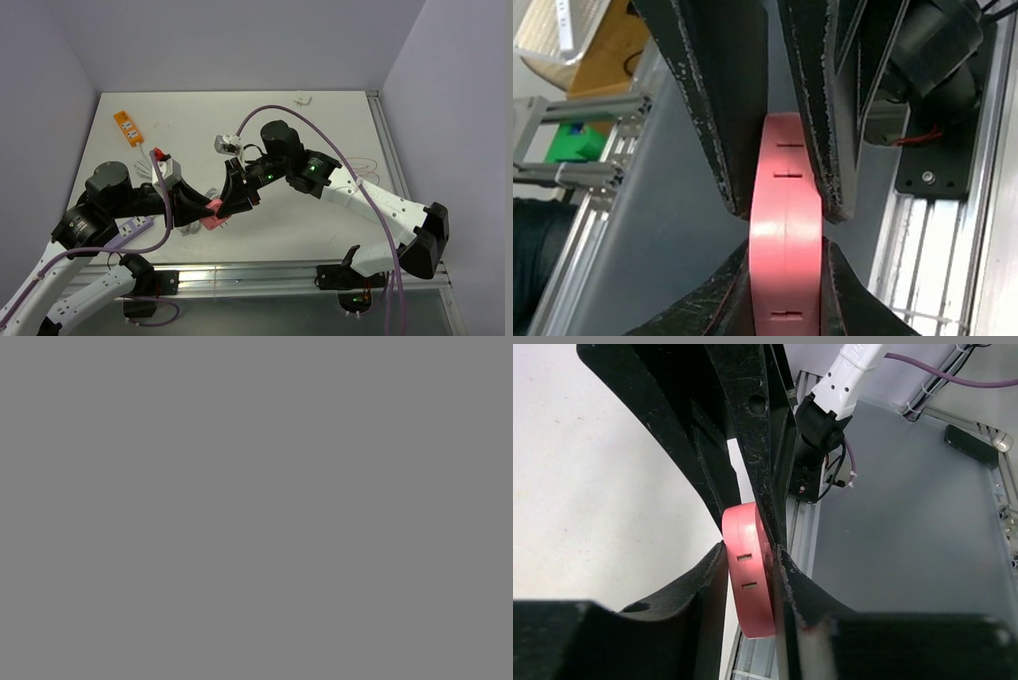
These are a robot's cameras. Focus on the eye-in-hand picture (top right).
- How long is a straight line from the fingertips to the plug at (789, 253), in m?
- 0.033 m
